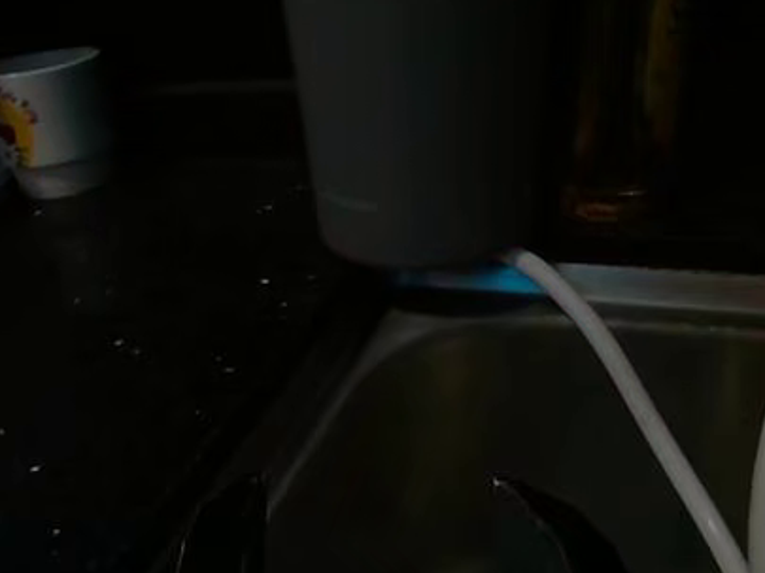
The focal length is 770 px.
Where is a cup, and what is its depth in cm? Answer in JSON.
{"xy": [48, 116], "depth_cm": 48.8}
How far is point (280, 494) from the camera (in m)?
0.293
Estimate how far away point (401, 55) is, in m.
0.307
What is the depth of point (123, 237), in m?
0.449
